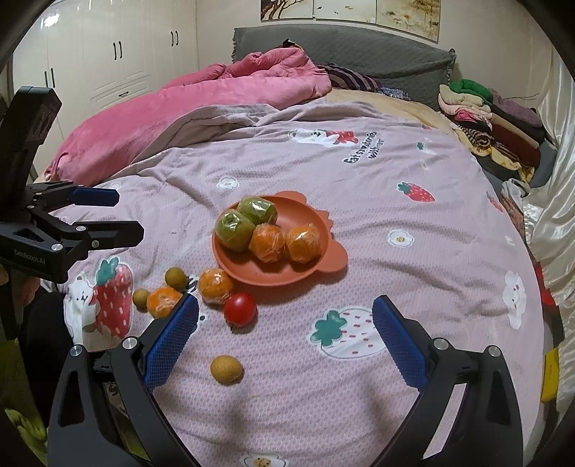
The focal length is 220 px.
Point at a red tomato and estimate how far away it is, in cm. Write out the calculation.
Position in the image: (240, 309)
Edge pixels: (232, 293), (246, 326)
Apparent size = √((246 − 232)² + (326 − 293)²) = 36 px
Actual size ≈ 3.2 cm
Depth = focal length × actual size / apparent size = 220 × 3.2 / 36 = 19.6 cm
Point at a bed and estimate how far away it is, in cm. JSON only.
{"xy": [395, 180], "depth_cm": 35.9}
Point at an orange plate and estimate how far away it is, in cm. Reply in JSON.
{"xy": [323, 264], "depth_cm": 21.3}
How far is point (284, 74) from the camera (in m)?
1.149
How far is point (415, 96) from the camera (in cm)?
132.3
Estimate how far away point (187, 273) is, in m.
0.235
